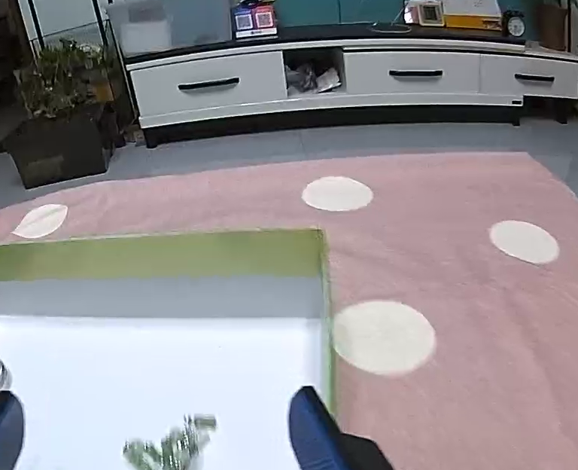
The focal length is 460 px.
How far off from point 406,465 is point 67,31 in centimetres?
216.0

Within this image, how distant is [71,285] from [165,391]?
0.110 metres

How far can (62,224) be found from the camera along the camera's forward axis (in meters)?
0.456

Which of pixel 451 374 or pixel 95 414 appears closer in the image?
pixel 95 414

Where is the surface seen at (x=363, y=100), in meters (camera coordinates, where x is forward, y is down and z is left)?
(1.815, -0.536, -0.319)

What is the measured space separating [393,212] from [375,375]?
200mm

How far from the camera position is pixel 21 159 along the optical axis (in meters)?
1.593

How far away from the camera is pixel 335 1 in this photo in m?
1.895

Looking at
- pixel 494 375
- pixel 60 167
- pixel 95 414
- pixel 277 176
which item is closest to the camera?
pixel 95 414

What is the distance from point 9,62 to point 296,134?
2.832 metres

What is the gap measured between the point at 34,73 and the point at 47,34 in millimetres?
286

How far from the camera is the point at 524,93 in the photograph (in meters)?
1.833

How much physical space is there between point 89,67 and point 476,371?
6.299ft

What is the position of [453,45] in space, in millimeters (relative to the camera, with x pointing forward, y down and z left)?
(1710, -761, -713)

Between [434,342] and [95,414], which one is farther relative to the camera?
[434,342]

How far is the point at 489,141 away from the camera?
5.770ft

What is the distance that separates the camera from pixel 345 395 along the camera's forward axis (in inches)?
10.41

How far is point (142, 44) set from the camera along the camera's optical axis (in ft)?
5.378

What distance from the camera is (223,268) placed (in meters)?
0.297

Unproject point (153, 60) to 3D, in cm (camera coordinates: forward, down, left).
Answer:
(164.4, -68.0, 48.3)

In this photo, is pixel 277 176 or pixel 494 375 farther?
pixel 277 176

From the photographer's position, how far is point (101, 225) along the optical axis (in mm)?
449

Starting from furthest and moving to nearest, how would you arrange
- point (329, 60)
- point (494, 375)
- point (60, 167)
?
point (329, 60), point (60, 167), point (494, 375)
